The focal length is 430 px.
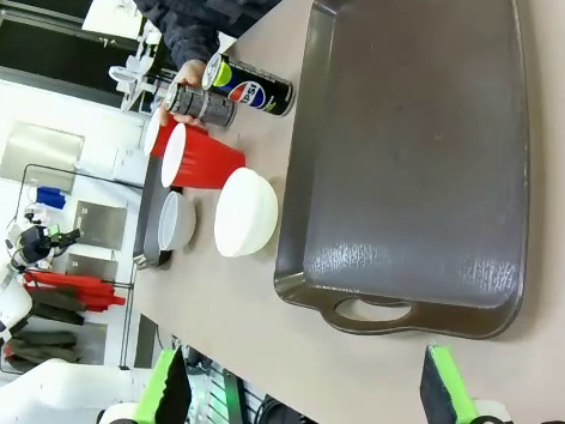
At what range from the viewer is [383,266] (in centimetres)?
36.1

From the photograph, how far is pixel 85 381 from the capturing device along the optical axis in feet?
2.905

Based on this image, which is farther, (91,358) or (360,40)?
(91,358)

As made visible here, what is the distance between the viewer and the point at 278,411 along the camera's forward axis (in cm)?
67.2

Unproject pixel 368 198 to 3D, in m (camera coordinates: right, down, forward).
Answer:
(0.079, -0.013, 0.397)

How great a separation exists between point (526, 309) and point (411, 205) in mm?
135

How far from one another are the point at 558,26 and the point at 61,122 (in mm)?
3939

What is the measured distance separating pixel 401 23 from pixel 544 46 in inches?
6.78

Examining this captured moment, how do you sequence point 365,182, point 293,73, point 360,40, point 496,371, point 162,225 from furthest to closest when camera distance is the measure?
point 162,225, point 293,73, point 360,40, point 365,182, point 496,371

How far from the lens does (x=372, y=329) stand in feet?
1.021

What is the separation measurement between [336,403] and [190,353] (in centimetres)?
70.9

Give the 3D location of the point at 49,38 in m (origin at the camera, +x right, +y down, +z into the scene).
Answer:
(-2.151, -1.612, 3.407)

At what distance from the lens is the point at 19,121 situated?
3303 millimetres

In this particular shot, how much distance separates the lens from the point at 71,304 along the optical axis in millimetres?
3652

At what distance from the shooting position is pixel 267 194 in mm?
515

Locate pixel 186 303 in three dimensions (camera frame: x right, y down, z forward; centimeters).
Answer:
(-17.7, 16.6, 77.1)

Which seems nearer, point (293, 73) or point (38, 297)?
point (293, 73)

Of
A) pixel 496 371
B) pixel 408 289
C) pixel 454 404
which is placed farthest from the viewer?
pixel 408 289

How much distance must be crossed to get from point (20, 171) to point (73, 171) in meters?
0.486

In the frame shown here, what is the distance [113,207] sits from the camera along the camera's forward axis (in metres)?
3.855

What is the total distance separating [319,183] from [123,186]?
3643 millimetres

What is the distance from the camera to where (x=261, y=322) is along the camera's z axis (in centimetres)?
52.3

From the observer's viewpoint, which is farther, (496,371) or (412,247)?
(412,247)
